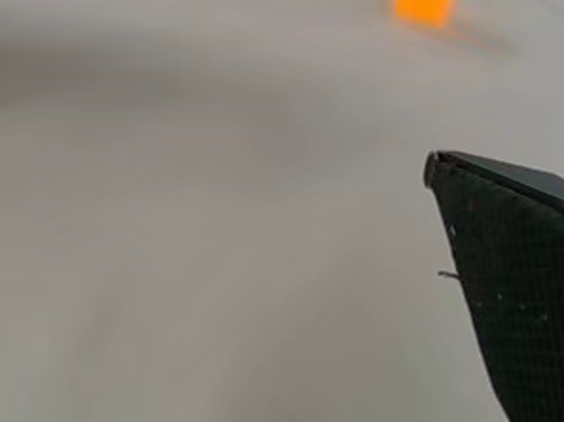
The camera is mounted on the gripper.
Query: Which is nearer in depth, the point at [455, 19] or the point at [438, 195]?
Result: The point at [438, 195], it seems.
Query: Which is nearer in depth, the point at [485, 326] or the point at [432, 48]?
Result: The point at [485, 326], it seems.
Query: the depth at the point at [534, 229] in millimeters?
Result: 86 millimetres from the camera.
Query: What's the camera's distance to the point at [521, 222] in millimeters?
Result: 89 millimetres, roughly.
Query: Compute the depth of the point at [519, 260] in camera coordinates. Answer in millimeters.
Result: 89 millimetres, roughly.
